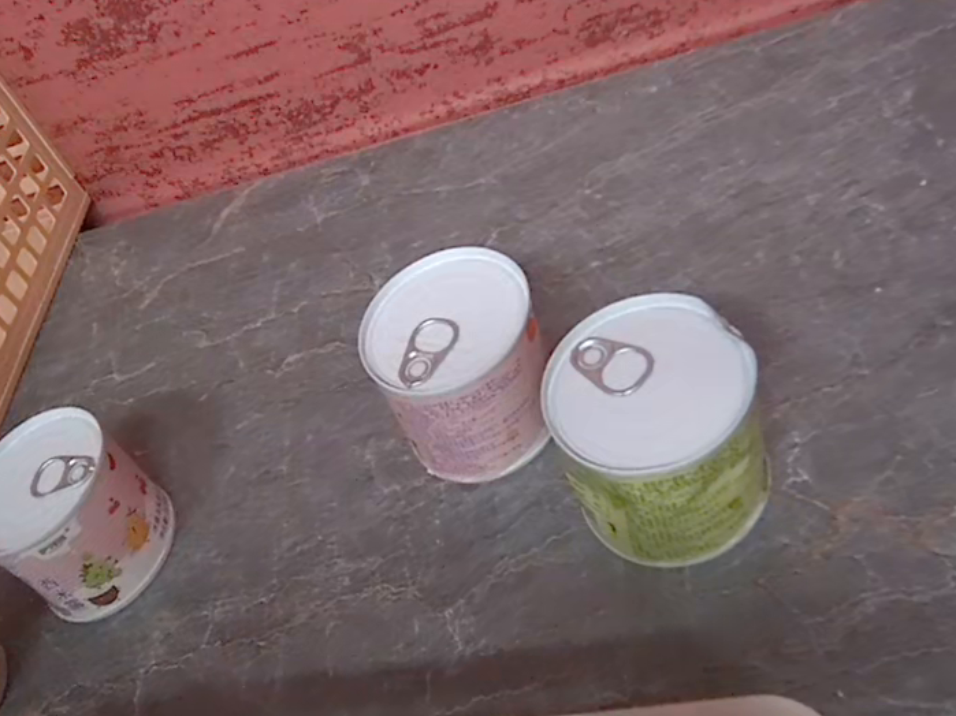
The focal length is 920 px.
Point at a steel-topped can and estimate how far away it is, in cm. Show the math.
Position in the image: (657, 375)
Opposite edges: (565, 465), (756, 397)
Size in the image = sqrt((756 - 565)**2 + (465 - 397)**2) = 203 px
Real size ~ 6.7 cm
Distance = focal length * real size / size in the image = 920 * 6.7 / 203 = 30.4 cm
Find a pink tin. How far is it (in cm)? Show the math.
Position in the image: (447, 323)
Opposite edges: (379, 387), (541, 346)
Size in the image = sqrt((541 - 379)**2 + (387 - 346)**2) = 167 px
Real size ~ 6.7 cm
Distance = focal length * real size / size in the image = 920 * 6.7 / 167 = 36.9 cm
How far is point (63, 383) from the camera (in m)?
0.569
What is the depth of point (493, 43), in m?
0.572
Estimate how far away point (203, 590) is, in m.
0.429
